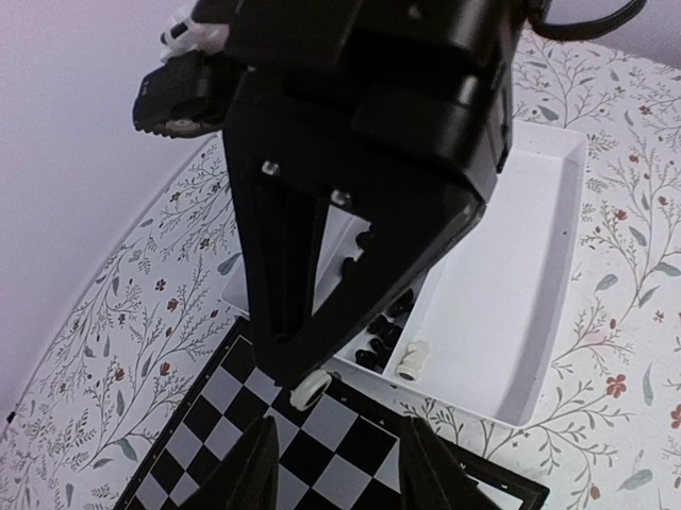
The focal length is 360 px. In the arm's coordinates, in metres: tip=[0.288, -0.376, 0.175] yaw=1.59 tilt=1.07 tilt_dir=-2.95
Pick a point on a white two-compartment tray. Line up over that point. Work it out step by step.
White two-compartment tray: at (491, 300)
Where the gripper would land: (411, 450)
Gap right in the image: about 0.072 m
Gap up in the image: about 0.106 m
Image right, in the arm's axes = (cos(yaw), sin(yaw)) = (cos(1.59), sin(1.59)) = (-0.019, 1.000)
Image up, in the arm's axes = (-sin(yaw), cos(yaw)) = (-1.000, -0.019)
Move = gap right * image right + gap up * image up = 0.072 * (-0.019, 1.000) + 0.106 * (-1.000, -0.019) = (-0.107, 0.070) m
Goal = tip + move = (0.288, -0.376) + (-0.107, 0.070) = (0.181, -0.306) m
Length of the move = sqrt((-0.107)^2 + 0.070^2) = 0.128 m
Already lined up (within 0.02 m)? 0.128 >= 0.02, so no
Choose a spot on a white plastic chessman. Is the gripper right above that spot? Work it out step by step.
White plastic chessman: at (313, 387)
Where the gripper would land: (411, 450)
Gap right in the image: about -0.011 m
Gap up in the image: about 0.016 m
Image right, in the arm's axes = (cos(yaw), sin(yaw)) = (cos(1.59), sin(1.59)) = (-0.019, 1.000)
Image up, in the arm's axes = (-sin(yaw), cos(yaw)) = (-1.000, -0.019)
Move = gap right * image right + gap up * image up = -0.011 * (-0.019, 1.000) + 0.016 * (-1.000, -0.019) = (-0.016, -0.011) m
Goal = tip + move = (0.288, -0.376) + (-0.016, -0.011) = (0.272, -0.387) m
Length of the move = sqrt((-0.016)^2 + (-0.011)^2) = 0.019 m
Lined up (within 0.02 m)? 0.019 < 0.02, so yes
